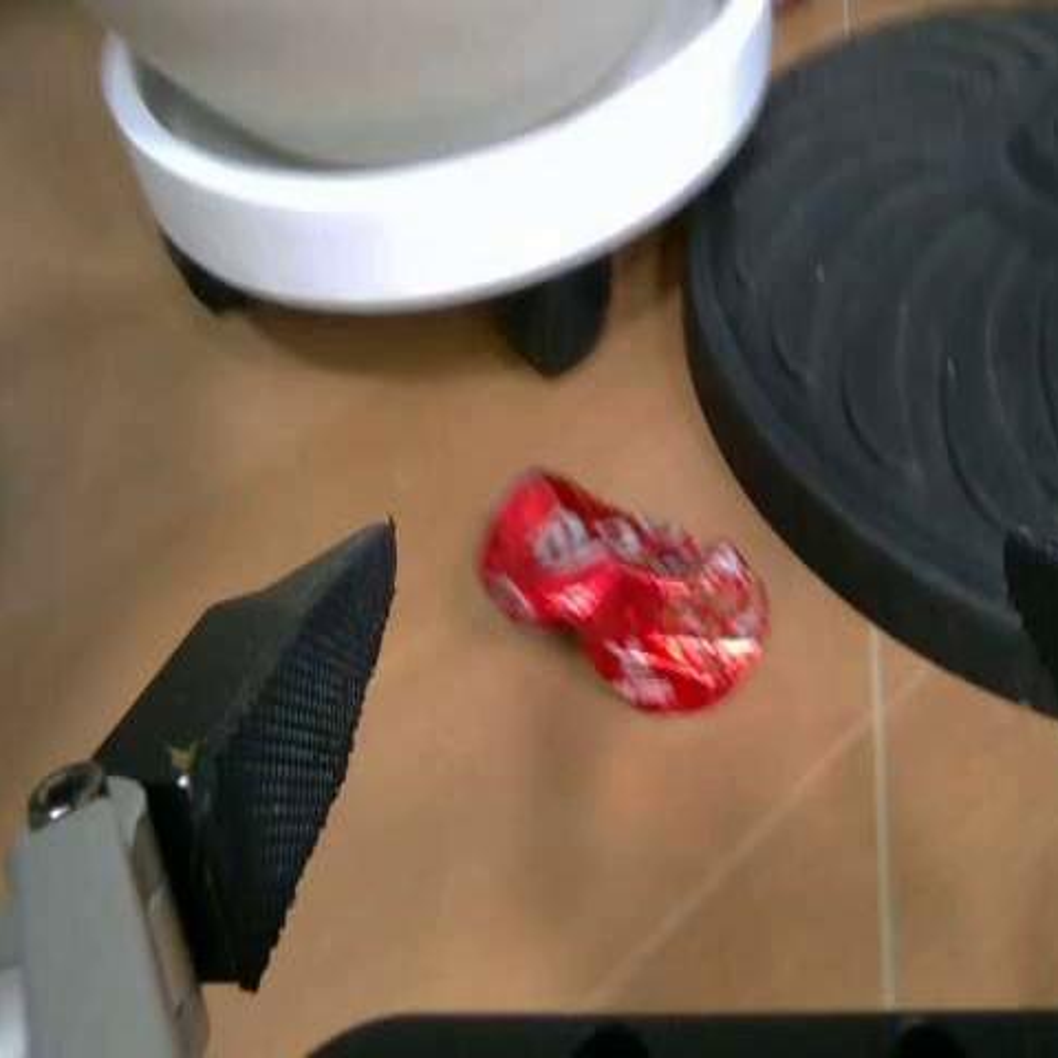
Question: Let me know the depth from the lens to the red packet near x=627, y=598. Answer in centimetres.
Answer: About 27.3 cm.

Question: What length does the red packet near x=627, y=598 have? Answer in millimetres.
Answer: About 117 mm.

